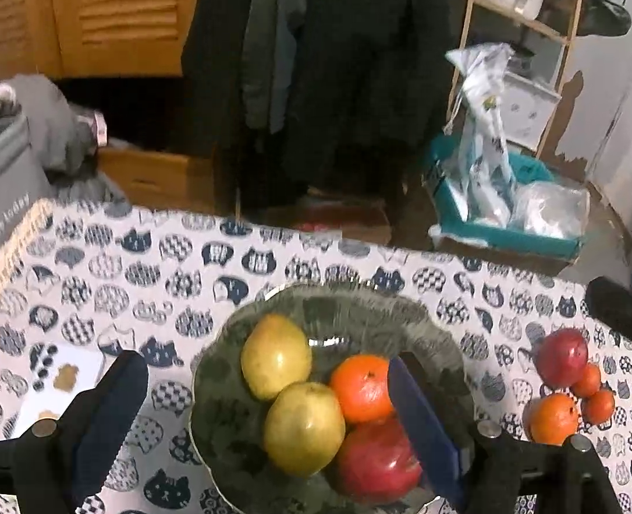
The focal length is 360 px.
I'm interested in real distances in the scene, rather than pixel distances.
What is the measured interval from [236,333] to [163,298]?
10.4 centimetres

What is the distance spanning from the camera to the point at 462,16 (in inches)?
23.85

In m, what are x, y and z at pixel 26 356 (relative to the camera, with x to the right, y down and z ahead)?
(-0.301, 0.108, 0.274)

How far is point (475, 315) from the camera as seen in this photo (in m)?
0.38

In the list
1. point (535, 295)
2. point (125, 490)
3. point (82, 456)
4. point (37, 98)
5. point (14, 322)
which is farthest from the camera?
point (37, 98)

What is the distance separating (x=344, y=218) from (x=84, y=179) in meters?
0.63

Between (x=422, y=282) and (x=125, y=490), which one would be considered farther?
(x=422, y=282)

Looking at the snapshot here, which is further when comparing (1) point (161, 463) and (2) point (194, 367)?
(2) point (194, 367)

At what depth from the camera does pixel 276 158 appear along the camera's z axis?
2.079ft

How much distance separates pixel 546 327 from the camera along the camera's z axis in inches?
16.33

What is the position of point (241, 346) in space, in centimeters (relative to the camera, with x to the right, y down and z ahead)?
(-7.0, 8.5, 32.7)

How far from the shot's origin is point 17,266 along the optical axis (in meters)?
0.33

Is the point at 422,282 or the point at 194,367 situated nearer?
the point at 194,367

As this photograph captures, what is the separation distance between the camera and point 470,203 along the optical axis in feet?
2.09

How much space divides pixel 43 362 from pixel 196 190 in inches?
23.73

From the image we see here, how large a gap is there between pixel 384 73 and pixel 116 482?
2.273ft

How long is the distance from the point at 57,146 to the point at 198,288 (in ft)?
1.59

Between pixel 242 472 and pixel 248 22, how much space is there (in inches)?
23.10

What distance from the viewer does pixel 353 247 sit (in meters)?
0.43

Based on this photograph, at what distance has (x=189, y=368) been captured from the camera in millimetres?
324

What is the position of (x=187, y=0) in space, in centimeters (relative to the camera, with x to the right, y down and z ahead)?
(-21.1, -46.4, 49.0)

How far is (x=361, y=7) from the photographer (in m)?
0.42

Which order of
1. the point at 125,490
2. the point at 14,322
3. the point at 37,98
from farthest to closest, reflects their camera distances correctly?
the point at 37,98 → the point at 14,322 → the point at 125,490
